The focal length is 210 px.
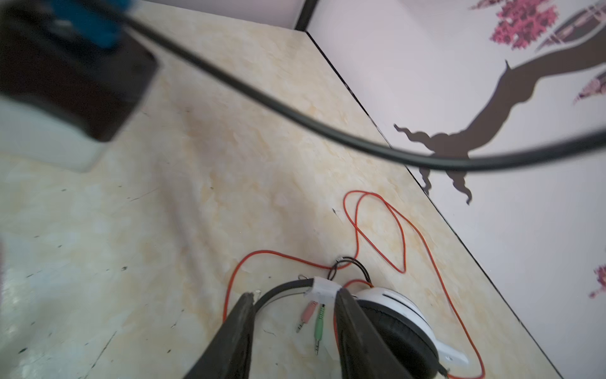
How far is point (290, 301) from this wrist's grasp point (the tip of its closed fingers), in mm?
201

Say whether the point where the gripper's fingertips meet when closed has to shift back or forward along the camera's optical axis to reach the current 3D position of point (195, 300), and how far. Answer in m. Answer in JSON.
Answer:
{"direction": "forward", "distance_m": 0.137}

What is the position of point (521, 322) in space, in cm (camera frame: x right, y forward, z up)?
(50.7, 47.4, -30.0)

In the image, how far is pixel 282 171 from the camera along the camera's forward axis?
0.371 meters

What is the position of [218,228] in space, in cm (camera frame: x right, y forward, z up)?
(-9.9, 27.9, -6.0)

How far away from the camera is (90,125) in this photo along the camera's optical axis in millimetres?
68

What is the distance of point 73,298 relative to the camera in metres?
0.195

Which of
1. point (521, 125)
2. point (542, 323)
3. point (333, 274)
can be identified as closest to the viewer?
point (333, 274)

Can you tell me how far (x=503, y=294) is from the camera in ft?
1.606

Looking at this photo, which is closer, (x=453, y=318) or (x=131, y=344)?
(x=131, y=344)

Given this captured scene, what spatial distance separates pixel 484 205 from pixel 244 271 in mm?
549

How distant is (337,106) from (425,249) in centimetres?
36.9

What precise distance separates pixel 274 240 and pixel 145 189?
0.579ft

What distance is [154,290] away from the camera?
0.222m

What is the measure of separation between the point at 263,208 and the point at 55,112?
266 mm

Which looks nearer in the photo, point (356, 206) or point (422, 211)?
point (356, 206)

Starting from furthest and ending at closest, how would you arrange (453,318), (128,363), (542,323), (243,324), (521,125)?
(542,323), (521,125), (453,318), (128,363), (243,324)

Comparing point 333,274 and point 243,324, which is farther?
point 333,274

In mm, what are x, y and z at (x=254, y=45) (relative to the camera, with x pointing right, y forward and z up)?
(-98, 533, 314)

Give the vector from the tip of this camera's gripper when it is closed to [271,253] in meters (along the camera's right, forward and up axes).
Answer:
(-0.030, 0.196, -0.044)

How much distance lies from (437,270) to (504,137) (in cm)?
29.6

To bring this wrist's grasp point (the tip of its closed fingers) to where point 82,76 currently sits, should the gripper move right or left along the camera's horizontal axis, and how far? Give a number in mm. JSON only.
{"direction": "left", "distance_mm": 59}

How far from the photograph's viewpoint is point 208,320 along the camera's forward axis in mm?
228

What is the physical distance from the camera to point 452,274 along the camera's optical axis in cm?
42.6

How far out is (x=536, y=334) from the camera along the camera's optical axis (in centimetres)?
46.2

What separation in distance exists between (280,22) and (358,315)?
823mm

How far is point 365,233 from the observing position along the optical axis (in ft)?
1.251
